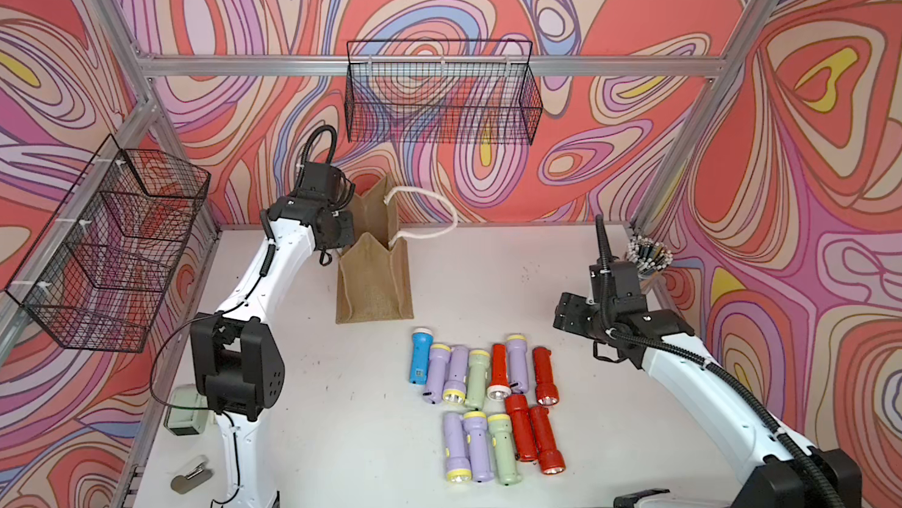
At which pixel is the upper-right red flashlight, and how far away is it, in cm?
(547, 395), 89.1 cm
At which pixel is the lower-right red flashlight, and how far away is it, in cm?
(551, 459), 81.7 cm
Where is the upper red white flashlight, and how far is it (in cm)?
(499, 389), 89.7 cm
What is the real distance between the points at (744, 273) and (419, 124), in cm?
74.1
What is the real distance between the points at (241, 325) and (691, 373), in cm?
52.9
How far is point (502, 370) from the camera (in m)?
0.926
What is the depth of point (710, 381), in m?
0.503
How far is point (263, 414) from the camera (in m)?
0.574
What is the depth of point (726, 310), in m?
0.930
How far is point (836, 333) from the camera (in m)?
0.690
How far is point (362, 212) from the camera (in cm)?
101.8
